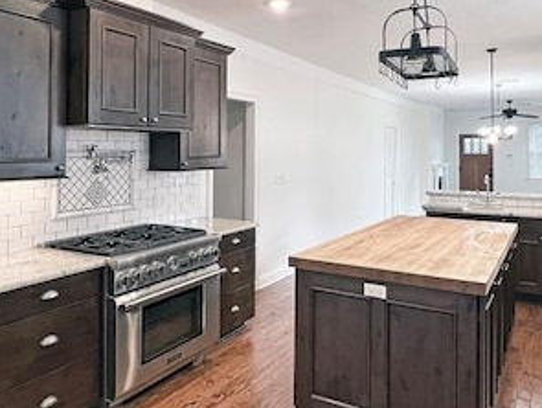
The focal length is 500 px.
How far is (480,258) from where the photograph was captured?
2803 millimetres

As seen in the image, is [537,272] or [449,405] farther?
[537,272]

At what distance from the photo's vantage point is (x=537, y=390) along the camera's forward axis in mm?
3393

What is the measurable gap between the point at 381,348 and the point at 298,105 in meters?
4.14

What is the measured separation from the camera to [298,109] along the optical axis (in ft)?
20.5

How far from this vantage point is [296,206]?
20.7 ft

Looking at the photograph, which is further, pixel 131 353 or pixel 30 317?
pixel 131 353

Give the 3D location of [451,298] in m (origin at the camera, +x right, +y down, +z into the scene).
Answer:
(0.85, 0.43, 2.41)

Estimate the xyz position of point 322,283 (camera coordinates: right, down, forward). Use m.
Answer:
(0.28, 0.41, 2.78)

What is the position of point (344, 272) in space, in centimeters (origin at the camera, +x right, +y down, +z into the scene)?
(39, 34, 266)

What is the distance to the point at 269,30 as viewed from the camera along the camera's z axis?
473 centimetres

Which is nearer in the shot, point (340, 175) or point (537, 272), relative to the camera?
point (537, 272)

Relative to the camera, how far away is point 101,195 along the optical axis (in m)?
3.72

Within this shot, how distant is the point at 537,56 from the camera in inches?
233

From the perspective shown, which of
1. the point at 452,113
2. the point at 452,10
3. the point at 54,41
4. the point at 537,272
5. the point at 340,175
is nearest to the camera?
the point at 54,41

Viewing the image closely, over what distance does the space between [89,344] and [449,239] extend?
2.30 metres

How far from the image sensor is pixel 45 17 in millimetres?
2920

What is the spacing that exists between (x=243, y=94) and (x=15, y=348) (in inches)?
129

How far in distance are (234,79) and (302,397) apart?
10.3 ft

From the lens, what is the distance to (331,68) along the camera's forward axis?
683cm

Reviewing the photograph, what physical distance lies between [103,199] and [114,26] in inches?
49.3

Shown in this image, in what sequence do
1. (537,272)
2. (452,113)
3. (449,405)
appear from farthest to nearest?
1. (452,113)
2. (537,272)
3. (449,405)

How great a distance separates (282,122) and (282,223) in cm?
119
